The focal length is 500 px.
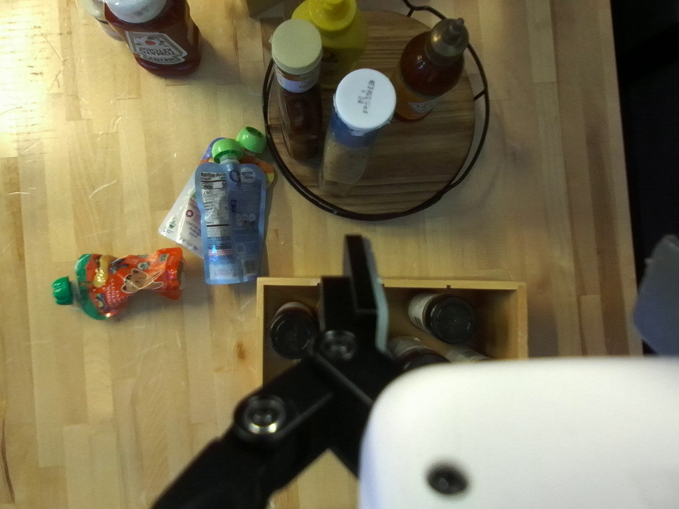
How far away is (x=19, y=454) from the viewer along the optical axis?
20.74 inches

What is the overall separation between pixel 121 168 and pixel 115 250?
0.303 feet

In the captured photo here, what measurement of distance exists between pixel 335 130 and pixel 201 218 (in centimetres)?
20.7

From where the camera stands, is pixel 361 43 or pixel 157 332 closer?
pixel 361 43

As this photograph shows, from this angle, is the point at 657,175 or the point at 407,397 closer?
the point at 407,397

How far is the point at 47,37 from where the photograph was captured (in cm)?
53.2

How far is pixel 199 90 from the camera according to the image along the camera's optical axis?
1.798 ft

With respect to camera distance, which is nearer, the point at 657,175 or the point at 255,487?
the point at 255,487

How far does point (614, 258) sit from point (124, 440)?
594mm

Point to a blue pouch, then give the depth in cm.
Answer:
(233, 221), 52.5 cm

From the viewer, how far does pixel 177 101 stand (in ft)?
1.790

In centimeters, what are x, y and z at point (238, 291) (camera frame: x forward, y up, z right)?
(55.2, -4.2, -11.4)

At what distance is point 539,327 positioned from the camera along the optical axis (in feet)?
1.919

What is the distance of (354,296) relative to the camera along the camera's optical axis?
130 millimetres

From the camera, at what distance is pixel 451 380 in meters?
0.092

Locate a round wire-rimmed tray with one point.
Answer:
[431, 165]

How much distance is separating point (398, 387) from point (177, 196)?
50.1 cm

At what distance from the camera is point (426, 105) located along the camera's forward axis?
47.7 centimetres

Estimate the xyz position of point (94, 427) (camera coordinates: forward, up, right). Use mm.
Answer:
(535, -192, -271)
